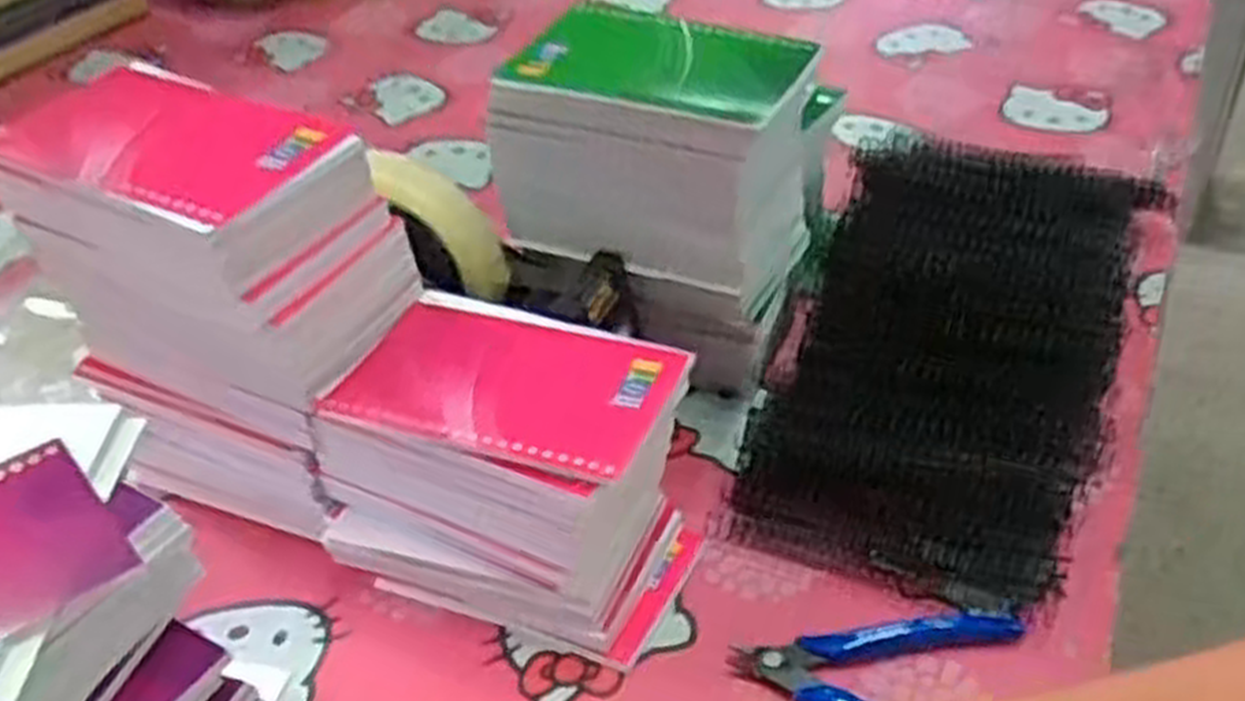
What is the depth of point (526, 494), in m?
0.44
